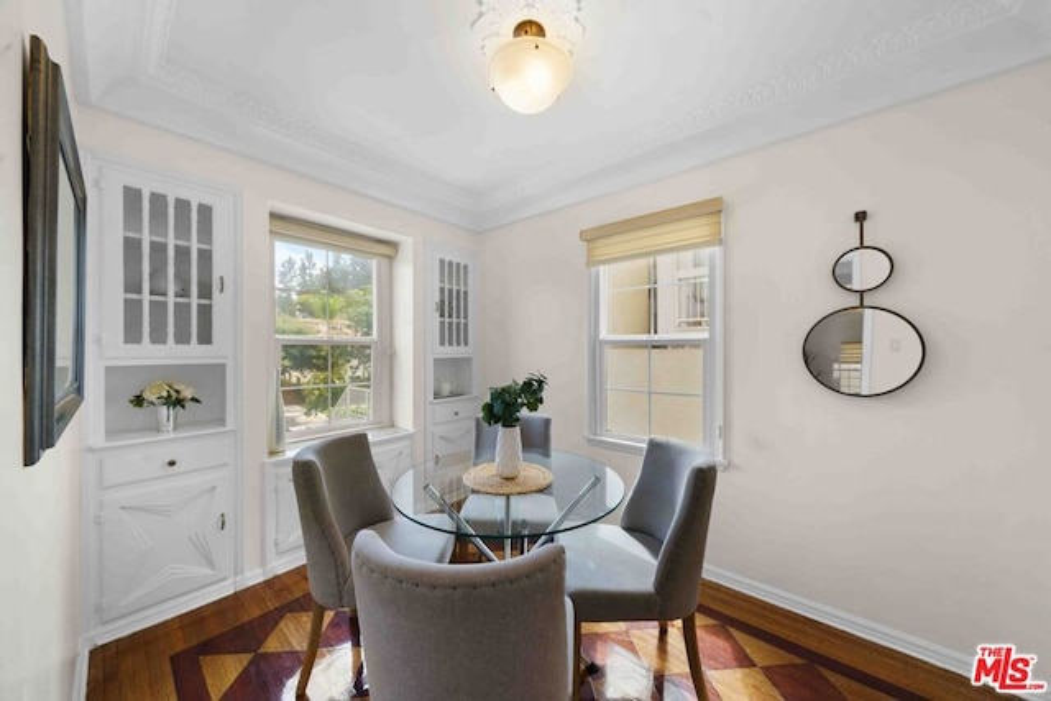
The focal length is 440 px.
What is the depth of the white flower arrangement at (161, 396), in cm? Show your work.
Opposite edges: (128, 400), (202, 401)
Physical span ≈ 36.4 cm
Span in pixels = √((202 − 128)² + (401 − 400)²) = 74 px
Depth = focal length × physical span / span in pixels = 440 × 36.4 / 74 = 216.4 cm
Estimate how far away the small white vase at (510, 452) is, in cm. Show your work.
Opposite edges: (508, 426), (508, 480)
Physical span ≈ 24.2 cm
Span in pixels = 480 − 426 = 54 px
Depth = focal length × physical span / span in pixels = 440 × 24.2 / 54 = 197.2 cm
